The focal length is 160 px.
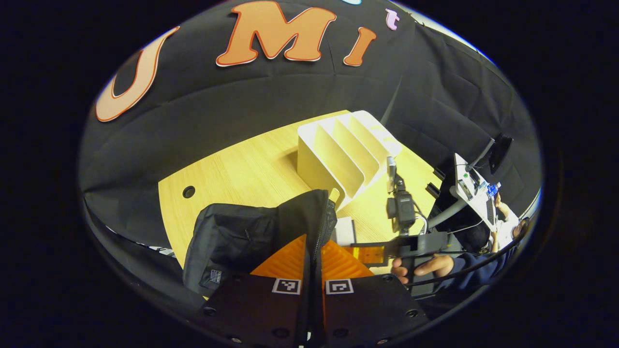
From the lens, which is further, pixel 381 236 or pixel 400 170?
pixel 400 170

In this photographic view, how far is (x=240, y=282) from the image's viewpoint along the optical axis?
0.059 m

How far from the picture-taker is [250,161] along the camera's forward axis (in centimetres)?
56.4

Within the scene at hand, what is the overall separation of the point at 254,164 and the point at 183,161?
1.024 ft

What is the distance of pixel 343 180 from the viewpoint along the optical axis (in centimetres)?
48.9

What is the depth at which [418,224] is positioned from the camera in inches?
17.73

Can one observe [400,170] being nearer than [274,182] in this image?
No

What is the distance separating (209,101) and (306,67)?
1.202 ft

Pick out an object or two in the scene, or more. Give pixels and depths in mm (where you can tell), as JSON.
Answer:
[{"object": "wooden table", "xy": [242, 169], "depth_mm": 535}, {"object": "stand", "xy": [362, 154], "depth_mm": 471}, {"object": "black schoolbag", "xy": [232, 241], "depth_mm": 311}, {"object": "screen", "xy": [500, 154]}, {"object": "white bookshelf", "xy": [343, 150], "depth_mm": 420}]

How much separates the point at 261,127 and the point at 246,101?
0.590 feet

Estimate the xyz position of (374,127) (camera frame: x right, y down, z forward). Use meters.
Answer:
(0.250, -0.216, 0.525)

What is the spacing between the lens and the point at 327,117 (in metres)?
0.758

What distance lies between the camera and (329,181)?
0.409m

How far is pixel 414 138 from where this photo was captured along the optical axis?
3.474 feet

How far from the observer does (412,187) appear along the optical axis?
22.04 inches

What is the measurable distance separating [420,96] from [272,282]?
1332 mm

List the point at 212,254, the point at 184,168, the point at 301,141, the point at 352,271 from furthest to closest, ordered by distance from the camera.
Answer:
1. the point at 184,168
2. the point at 301,141
3. the point at 212,254
4. the point at 352,271

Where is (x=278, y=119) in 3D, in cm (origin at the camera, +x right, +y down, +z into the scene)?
(-13.3, -29.0, 62.8)
